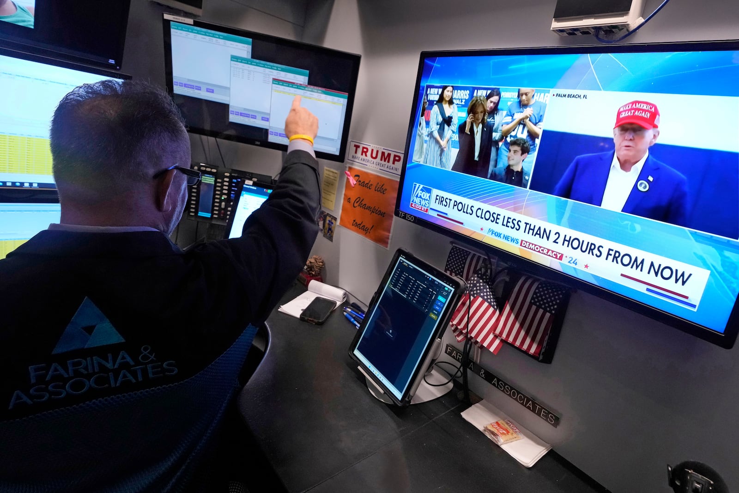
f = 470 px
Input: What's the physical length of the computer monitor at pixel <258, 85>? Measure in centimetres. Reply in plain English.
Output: The length of the computer monitor at pixel <258, 85> is about 47.9 cm.
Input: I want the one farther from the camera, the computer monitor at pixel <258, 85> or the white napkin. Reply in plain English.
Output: Of the computer monitor at pixel <258, 85> and the white napkin, the one farther from the camera is the computer monitor.
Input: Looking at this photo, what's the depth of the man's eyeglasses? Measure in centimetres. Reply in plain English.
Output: The distance between the lens and the man's eyeglasses is 75.4 cm.
